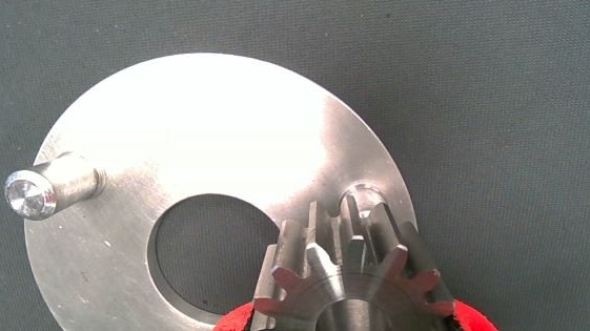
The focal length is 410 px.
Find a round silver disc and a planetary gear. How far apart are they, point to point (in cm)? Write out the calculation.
Round silver disc: pixel (179, 127), depth: about 12.6 cm
Planetary gear: pixel (352, 301), depth: about 8.5 cm
Gap across the image: about 6.8 cm
Depth gap = 12.6 - 8.5 = 4.1 cm
Distance = sqrt(gap across the image^2 + depth gap^2) = sqrt(6.8^2 + 4.1^2) = 7.9 cm
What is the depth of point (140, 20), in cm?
12.5
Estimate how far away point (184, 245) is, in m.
0.148
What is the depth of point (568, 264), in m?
0.145
